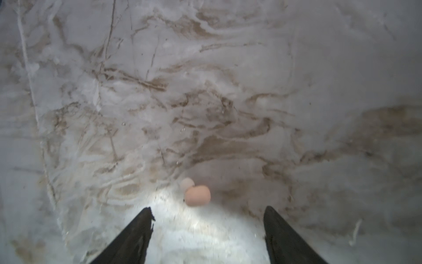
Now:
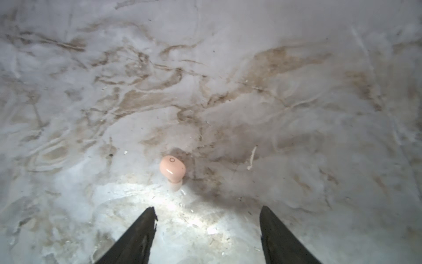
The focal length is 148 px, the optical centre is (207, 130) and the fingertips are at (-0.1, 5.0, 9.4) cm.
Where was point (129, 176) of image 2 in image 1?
[203, 226]
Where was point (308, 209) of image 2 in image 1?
out of view
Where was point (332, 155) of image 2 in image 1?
out of view
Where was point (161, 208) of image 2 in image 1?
out of view
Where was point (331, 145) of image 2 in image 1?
out of view
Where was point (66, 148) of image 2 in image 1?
[139, 186]
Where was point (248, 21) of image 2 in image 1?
[355, 73]
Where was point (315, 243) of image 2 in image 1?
out of view
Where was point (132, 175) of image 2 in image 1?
[206, 226]
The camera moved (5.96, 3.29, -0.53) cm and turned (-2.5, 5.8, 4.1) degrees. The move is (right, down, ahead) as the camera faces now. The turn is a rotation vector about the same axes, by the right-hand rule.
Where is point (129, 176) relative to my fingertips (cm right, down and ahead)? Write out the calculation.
In image 1: (203, 226)
Lens distortion: small
With the camera's turn undone = (203, 226) rotated by (2.5, -5.8, -4.1) degrees = (195, 218)
Disparity in x = 195 − 129 = 66 px
Pixels from centre = 195 − 207 = -12 px
Depth = (focal length × move right − pixels from centre × move ahead) / disparity = (148 × 5.96 − (-12) × (-0.53)) / 66 = (882.08 − 6.36) / 66 = 875.72 / 66 = 13.3 cm
Right of the camera ≈ -7.0 cm
Down from the camera ≈ 3.8 cm
From the fingertips = (right, down, depth) − fingertips = (-7.0, 3.8, 13.3) − (-0.1, 5.0, 9.4) = (-6.9, -1.2, 3.9) cm
Is that point where the fingertips would close? no
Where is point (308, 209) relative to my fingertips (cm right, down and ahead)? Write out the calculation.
In image 1: out of view, so can't triangulate
Depth ≈ 11.3 cm
Right of the camera ≈ 7.7 cm
Down from the camera ≈ 5.6 cm
From the fingertips = (right, down, depth) − fingertips = (7.7, 5.6, 11.3) − (-0.1, 5.0, 9.4) = (7.8, 0.6, 1.9) cm
Is that point where the fingertips would close? no
